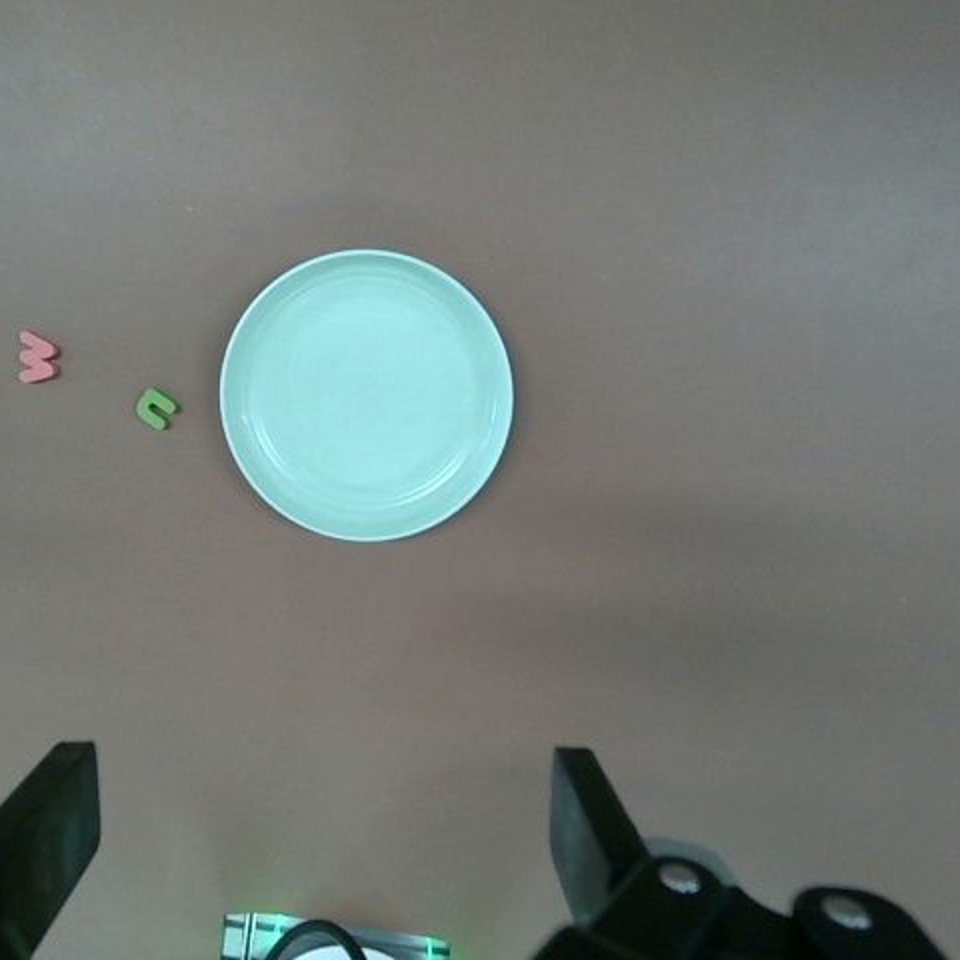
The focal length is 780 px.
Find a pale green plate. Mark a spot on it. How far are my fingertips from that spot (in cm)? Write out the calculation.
Where the fingertips would meet: at (332, 765), depth: about 16.4 cm
Pale green plate: at (365, 395), depth: about 54.4 cm
Forward = object depth - fingertip depth = 54.4 - 16.4 = 38.0 cm
Right of the fingertips: about -0.2 cm
Down from the fingertips: about -12.2 cm
Straight-line distance = sqrt(forward^2 + right^2 + down^2) = sqrt(38.0^2 + (-0.2)^2 + (-12.2)^2) = 39.9 cm
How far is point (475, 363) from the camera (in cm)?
52.8
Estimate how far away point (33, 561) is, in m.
0.587
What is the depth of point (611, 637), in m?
0.585
